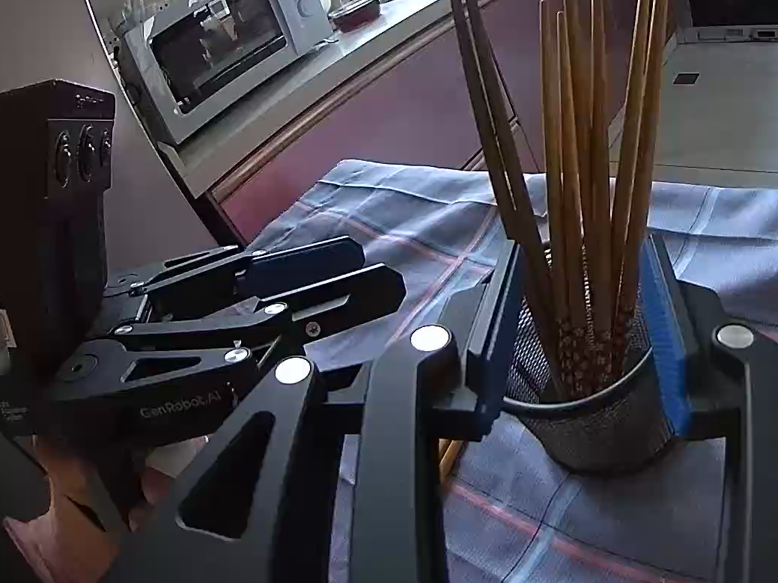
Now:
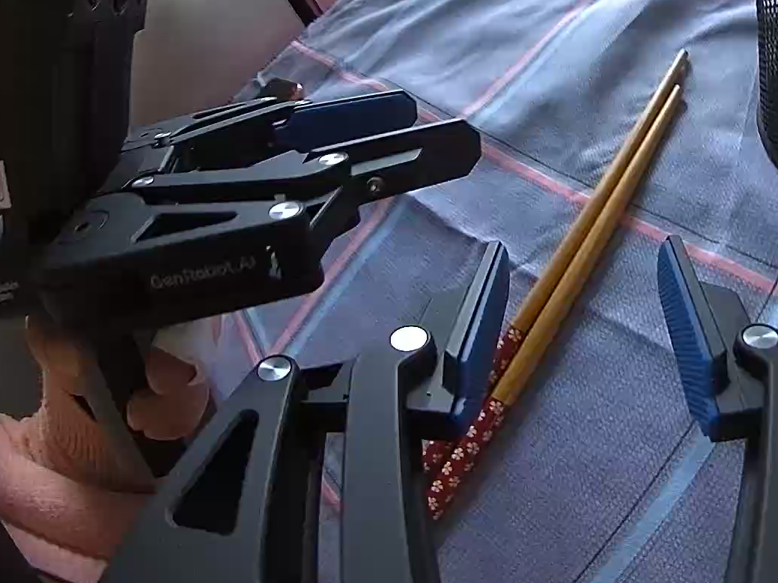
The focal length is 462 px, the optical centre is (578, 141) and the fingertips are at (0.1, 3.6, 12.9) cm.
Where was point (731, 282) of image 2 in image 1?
[509, 529]
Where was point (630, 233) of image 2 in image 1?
[449, 493]
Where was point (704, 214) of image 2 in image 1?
[495, 483]
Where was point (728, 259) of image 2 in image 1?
[508, 513]
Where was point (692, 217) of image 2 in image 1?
[487, 485]
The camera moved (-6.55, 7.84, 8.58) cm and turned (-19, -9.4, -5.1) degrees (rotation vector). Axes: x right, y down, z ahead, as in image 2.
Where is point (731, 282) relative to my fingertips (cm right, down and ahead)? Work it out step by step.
Same point in image 1: (509, 529)
Lens distortion: too large to triangulate
Estimated depth ~ 13.8 cm
Right of the camera ~ 4.9 cm
Down from the camera ~ 4.5 cm
From the fingertips = (right, down, depth) - fingertips = (4.9, 4.5, 13.8) - (0.1, 3.6, 12.9) = (4.8, 0.9, 0.9) cm
Would the fingertips close on that exact spot? maybe
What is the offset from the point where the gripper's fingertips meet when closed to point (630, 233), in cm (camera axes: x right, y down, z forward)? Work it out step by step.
Same point in image 1: (449, 493)
Lens distortion: too large to triangulate
Estimated depth ~ 16.2 cm
Right of the camera = (x - centre x) * depth / focal length = (630 - 578) * 16.2 / 462 = 1.8 cm
Down from the camera = (y - centre y) * depth / focal length = (233 - 141) * 16.2 / 462 = 3.2 cm
From the fingertips = (right, down, depth) - fingertips = (1.8, 3.2, 16.2) - (0.1, 3.6, 12.9) = (1.7, -0.4, 3.3) cm
Would the fingertips close on that exact spot? no
